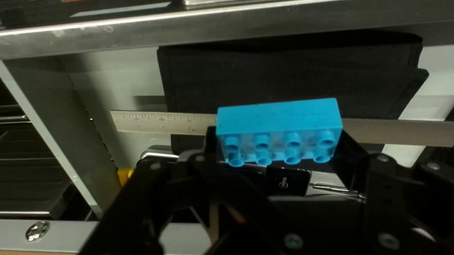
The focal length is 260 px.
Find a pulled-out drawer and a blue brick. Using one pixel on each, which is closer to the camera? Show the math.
Pulled-out drawer: pixel (141, 34), depth ≈ 17.9 cm
Blue brick: pixel (278, 116), depth ≈ 14.3 cm
Comparison: 14.3 < 17.9
Answer: blue brick
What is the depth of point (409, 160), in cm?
29.4
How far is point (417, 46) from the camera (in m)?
0.195
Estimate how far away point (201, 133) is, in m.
0.247
